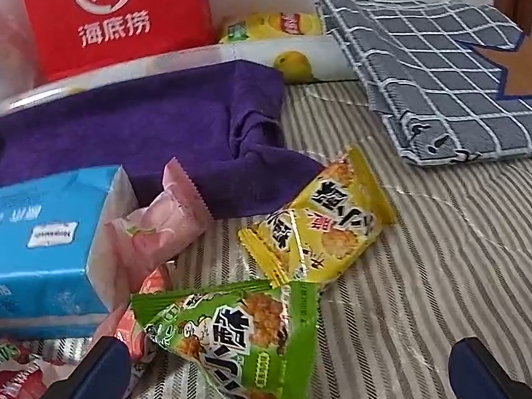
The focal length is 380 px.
[request] Judging sizes from this photo as if everything were the same distance away, would you overestimate or underestimate the size of the yellow cracker packet at (308,241) relative to the green packet at (250,336)?
[reply] underestimate
[request] Would the yellow cracker packet at (308,241) need a longer hook than the green packet at (250,336) to pull it in to the camera?
[reply] yes
[request] Rotate this image 180 degrees: would the green packet at (250,336) then appear lower than the yellow cracker packet at (308,241)?
[reply] no
[request] Reading the picture downward from its upper edge, which comes last, the yellow cracker packet at (308,241) or the green packet at (250,336)?
[reply] the green packet
